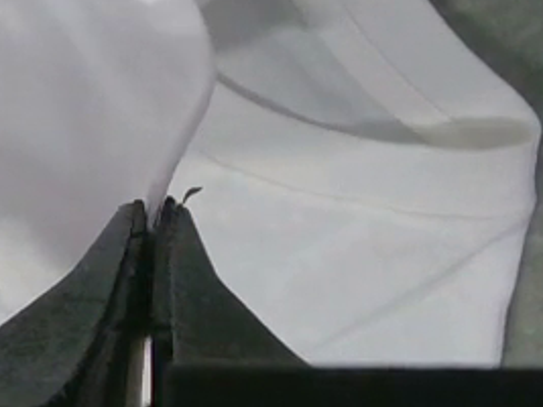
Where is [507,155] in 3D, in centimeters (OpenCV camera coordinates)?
(6.5, -1.4, 23.0)

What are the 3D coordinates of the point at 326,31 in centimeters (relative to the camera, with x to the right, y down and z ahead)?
(1.5, -4.7, 21.6)

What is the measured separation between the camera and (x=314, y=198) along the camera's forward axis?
0.244 m

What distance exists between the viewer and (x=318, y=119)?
0.757 ft

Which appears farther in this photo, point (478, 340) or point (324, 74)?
point (478, 340)

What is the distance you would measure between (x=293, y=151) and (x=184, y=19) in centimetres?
5.8

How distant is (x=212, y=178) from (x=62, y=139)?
0.047 metres

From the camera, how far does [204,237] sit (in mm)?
256

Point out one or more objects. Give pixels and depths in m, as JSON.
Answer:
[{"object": "collar", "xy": [371, 49], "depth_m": 0.218}]

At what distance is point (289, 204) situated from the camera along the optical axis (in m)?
0.247

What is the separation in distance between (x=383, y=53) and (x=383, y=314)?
0.088 metres

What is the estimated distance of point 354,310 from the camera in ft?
0.866

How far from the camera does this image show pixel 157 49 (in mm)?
204

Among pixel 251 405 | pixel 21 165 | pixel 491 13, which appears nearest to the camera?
pixel 251 405

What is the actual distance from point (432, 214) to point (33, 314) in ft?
0.551

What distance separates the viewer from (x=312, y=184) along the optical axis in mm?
242

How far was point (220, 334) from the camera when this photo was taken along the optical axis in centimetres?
8.8

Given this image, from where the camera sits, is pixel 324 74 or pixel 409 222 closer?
pixel 324 74
